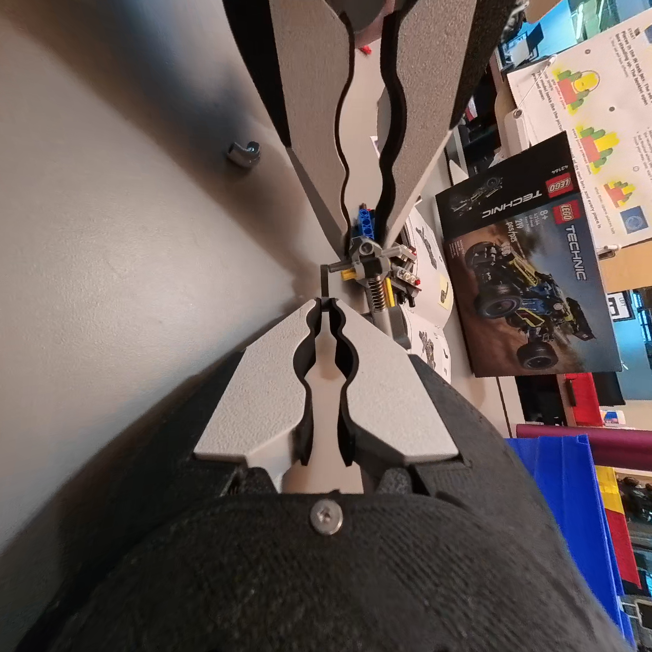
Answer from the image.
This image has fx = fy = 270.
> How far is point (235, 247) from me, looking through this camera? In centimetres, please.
approx. 13.0 centimetres
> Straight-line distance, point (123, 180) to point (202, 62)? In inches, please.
approx. 3.3 inches
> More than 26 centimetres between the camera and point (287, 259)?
no
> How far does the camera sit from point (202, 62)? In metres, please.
approx. 0.133 metres
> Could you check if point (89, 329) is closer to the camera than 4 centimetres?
no
